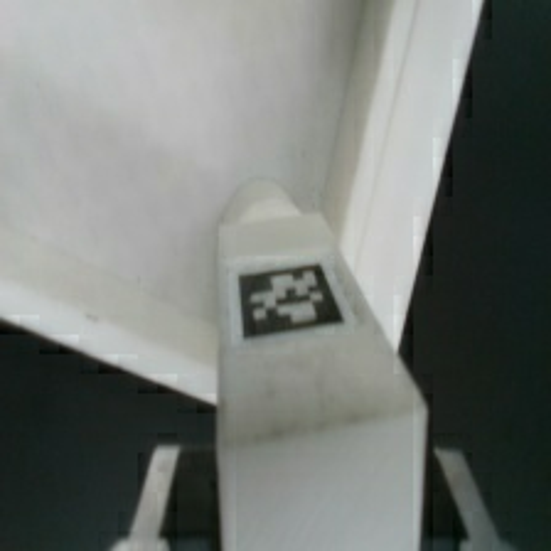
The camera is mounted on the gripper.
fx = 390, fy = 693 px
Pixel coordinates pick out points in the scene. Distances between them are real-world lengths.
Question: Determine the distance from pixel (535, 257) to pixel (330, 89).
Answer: 10.6 centimetres

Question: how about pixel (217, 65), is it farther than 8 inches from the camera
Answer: No

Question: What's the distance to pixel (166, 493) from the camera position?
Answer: 8.4 centimetres

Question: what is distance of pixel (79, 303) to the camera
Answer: 12.5 centimetres

